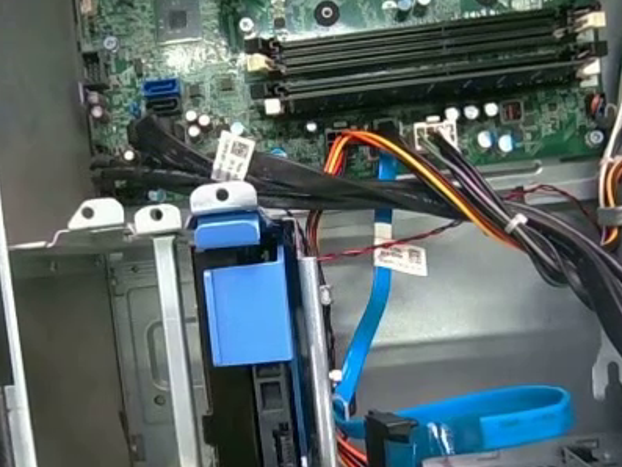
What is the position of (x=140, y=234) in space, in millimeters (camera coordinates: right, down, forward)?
(-45, 0, 162)

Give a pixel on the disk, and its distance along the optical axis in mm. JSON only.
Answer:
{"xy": [243, 312], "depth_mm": 162}

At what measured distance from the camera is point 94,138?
11.73 inches

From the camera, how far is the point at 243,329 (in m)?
0.162

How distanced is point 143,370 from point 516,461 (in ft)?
0.646

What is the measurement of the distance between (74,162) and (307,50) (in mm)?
120

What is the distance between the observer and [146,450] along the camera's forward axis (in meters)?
0.312

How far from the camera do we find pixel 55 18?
0.272m

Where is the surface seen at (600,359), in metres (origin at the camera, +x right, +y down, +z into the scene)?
(0.120, 0.053, 0.263)

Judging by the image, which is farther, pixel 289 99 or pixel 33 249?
pixel 289 99

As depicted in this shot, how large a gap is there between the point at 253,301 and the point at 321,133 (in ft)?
0.502

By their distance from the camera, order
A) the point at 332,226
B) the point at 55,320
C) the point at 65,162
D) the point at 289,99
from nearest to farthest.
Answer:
the point at 55,320, the point at 65,162, the point at 289,99, the point at 332,226

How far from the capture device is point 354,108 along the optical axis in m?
0.299

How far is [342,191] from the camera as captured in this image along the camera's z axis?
0.243 metres

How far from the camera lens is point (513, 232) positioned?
0.813 feet

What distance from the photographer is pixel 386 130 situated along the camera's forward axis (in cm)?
29.2

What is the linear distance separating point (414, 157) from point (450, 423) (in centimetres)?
11.6
